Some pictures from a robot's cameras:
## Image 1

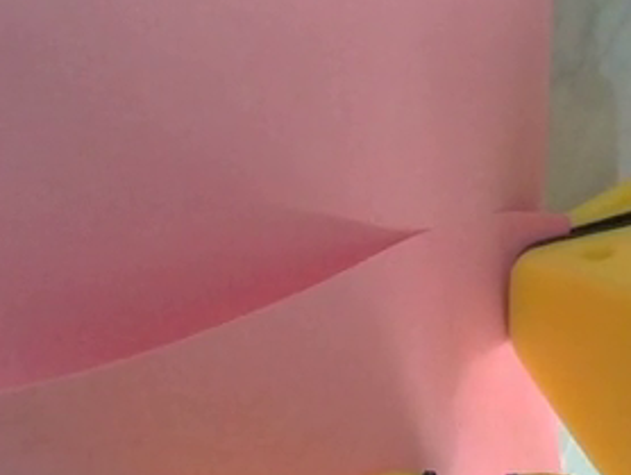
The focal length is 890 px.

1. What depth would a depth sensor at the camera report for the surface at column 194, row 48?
8.5 centimetres
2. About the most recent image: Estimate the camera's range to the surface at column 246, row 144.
9.1 centimetres
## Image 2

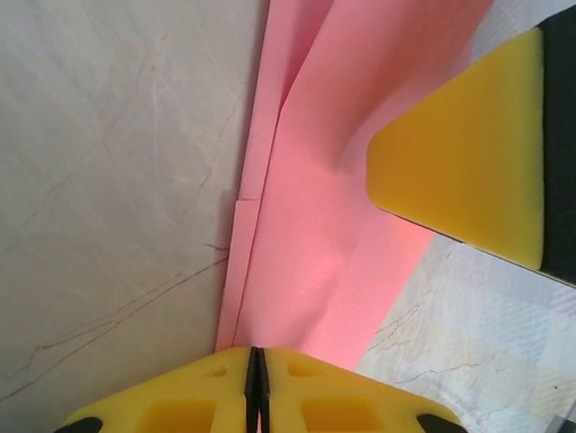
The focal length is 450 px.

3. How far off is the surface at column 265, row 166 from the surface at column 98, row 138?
3.4 centimetres
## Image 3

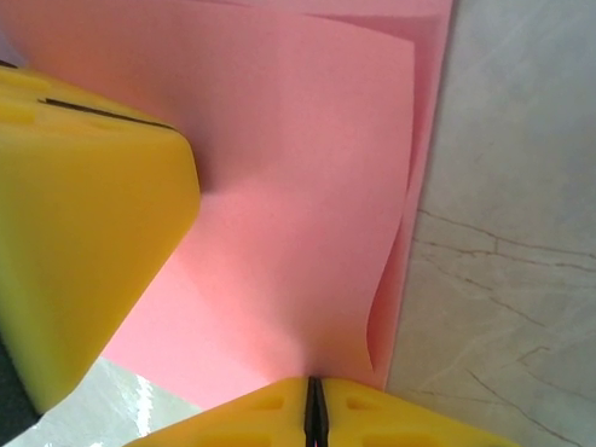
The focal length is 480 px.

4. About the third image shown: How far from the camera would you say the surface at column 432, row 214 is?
6.7 centimetres
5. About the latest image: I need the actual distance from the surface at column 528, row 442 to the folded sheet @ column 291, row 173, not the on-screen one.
5.7 centimetres
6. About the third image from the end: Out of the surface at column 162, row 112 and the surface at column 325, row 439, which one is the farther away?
the surface at column 325, row 439
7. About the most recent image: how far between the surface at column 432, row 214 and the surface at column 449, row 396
3.3 centimetres
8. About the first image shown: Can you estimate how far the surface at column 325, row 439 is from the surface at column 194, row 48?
4.8 centimetres
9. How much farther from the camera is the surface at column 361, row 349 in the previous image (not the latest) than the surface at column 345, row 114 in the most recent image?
6.4 centimetres
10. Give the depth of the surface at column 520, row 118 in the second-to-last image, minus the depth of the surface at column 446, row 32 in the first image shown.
-3.7 centimetres
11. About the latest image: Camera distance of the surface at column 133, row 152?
6.5 centimetres
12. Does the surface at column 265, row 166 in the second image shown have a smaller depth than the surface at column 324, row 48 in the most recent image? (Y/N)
N
